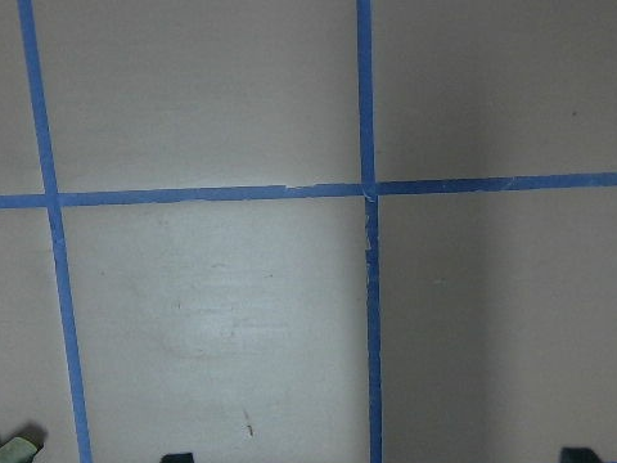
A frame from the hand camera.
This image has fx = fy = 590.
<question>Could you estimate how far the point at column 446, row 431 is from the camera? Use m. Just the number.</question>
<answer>0.48</answer>
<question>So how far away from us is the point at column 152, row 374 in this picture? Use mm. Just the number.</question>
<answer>480</answer>
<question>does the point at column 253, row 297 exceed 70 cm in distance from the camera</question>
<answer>nope</answer>
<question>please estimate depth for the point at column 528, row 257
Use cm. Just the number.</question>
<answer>45</answer>
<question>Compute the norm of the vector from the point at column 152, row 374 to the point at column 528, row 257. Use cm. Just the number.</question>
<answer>31</answer>
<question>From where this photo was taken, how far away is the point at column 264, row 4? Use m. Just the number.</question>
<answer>0.42</answer>
